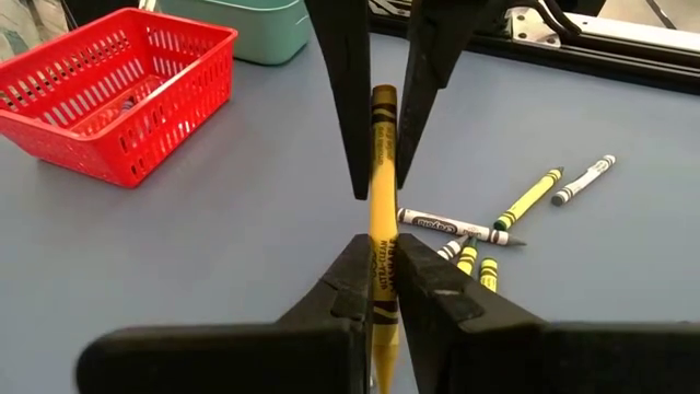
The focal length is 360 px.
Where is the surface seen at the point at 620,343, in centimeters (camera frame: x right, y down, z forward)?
(2.7, 1.5, 3.5)

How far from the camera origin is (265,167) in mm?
265

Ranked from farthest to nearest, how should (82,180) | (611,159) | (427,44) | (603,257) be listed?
1. (611,159)
2. (82,180)
3. (603,257)
4. (427,44)

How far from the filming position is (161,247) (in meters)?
0.21

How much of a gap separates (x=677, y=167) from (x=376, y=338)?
33.3cm

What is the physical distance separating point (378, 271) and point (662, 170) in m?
0.31

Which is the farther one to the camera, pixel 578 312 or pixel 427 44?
pixel 578 312

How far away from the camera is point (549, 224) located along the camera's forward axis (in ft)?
0.79

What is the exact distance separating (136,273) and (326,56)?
17.5 centimetres

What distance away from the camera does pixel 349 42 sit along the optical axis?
0.321 feet

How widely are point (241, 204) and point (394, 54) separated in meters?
0.25

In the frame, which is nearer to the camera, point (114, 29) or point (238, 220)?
point (238, 220)

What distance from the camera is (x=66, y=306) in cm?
18.7

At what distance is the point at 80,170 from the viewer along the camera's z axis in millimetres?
242

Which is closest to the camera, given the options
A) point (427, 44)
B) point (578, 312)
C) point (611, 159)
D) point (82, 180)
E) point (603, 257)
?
point (427, 44)

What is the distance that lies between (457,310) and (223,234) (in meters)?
0.19

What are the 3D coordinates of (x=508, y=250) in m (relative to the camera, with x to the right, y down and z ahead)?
(0.102, 0.034, 0.226)

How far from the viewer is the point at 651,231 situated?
242 mm

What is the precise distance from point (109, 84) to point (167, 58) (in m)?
0.05

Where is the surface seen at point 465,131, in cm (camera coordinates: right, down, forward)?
(10.3, -5.6, 30.9)

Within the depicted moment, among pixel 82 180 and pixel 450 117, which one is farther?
pixel 450 117

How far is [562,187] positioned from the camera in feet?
0.87

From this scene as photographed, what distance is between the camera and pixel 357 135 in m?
0.11
